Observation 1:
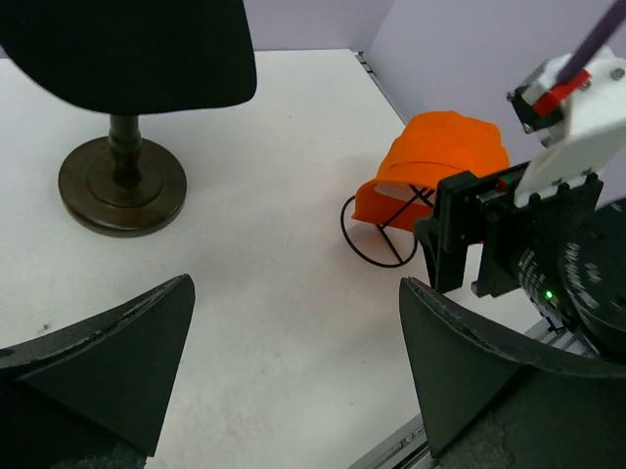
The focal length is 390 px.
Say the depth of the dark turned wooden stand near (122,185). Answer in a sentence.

The range from the camera to the dark turned wooden stand near (122,185) is 488 millimeters.

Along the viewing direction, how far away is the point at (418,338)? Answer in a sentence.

The photo places the point at (418,338) at a depth of 126 millimeters.

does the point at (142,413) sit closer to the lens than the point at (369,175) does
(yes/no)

yes

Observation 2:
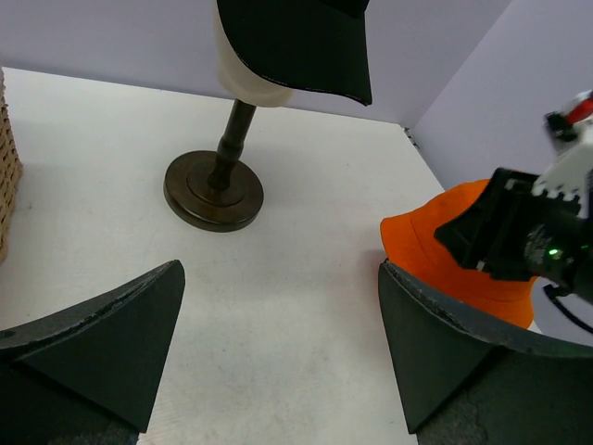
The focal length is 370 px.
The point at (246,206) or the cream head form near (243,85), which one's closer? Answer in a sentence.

Of the cream head form near (243,85) and the point at (246,206), the lower depth value goes to the cream head form near (243,85).

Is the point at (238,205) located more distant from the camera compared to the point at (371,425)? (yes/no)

yes

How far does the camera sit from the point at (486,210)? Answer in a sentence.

Measured from the camera, the point at (486,210) is 327 millimeters away.

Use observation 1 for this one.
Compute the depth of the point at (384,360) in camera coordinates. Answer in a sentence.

From where the picture was taken, the point at (384,360) is about 534 millimeters away.

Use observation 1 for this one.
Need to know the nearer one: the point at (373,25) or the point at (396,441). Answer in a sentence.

Between the point at (396,441) and the point at (373,25), the nearer to the camera turns out to be the point at (396,441).

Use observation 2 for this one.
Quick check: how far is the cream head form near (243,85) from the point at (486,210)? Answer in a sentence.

The distance from the cream head form near (243,85) to the point at (486,210) is 246 millimeters.

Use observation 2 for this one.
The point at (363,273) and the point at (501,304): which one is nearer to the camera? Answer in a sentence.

Out of the point at (363,273) and the point at (501,304), closest to the camera is the point at (501,304).

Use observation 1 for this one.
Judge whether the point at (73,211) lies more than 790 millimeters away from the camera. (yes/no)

no

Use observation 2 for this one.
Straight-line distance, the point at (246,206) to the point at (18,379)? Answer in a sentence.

The point at (246,206) and the point at (18,379) are 506 millimeters apart.

